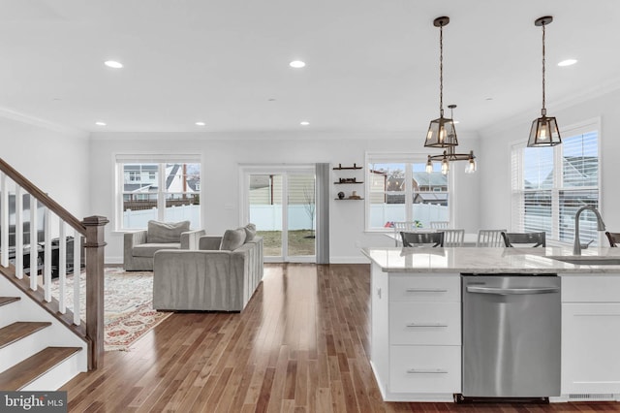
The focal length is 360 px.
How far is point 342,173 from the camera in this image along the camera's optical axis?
24.3 ft

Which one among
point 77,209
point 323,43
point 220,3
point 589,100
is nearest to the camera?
point 220,3

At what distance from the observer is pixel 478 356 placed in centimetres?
222

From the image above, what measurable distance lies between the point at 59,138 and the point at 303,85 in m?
5.00

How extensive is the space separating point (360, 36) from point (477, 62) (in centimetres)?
139

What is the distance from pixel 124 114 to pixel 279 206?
330cm

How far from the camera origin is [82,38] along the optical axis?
122 inches

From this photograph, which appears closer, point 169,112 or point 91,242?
point 91,242

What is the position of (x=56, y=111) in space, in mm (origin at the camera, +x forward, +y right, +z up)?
(5656, -3974, 1482)

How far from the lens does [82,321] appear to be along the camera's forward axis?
2.81 m

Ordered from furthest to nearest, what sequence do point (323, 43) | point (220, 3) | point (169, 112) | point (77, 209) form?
point (77, 209) → point (169, 112) → point (323, 43) → point (220, 3)

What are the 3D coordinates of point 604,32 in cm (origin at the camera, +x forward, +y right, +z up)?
(299, 244, 144)

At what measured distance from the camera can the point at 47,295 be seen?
2674 millimetres

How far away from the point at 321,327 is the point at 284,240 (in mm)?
4018

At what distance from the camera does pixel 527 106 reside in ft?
17.7

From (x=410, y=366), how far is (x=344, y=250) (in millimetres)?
5195

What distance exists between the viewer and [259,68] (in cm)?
382

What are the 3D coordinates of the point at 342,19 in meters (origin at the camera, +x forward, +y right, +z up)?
(2.79, 0.25, 1.44)

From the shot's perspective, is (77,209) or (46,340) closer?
(46,340)

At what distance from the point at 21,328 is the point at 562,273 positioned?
11.8 ft

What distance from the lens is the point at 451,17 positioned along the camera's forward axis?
2.75 metres

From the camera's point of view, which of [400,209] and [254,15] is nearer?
[254,15]

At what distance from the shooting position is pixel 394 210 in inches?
296
